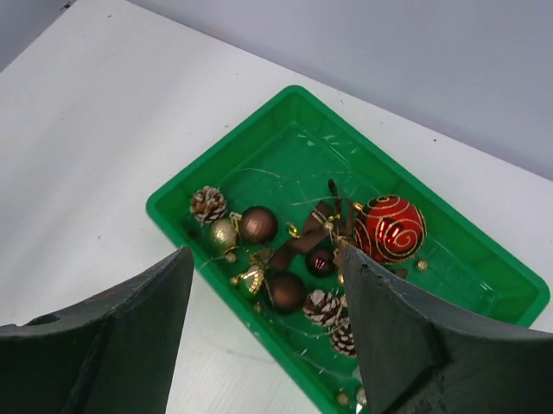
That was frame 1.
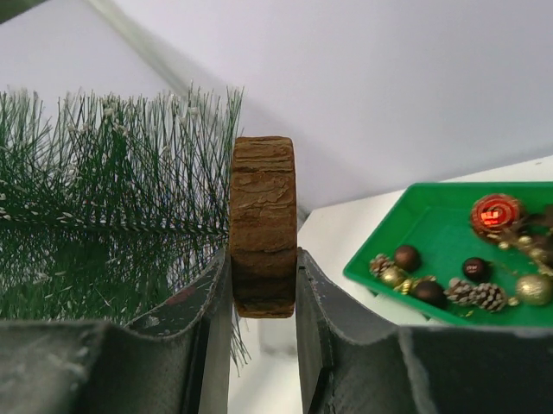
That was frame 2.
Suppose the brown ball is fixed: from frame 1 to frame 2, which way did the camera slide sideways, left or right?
left

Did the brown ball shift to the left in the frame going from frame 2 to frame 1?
yes

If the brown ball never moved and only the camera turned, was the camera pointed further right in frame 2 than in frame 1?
no

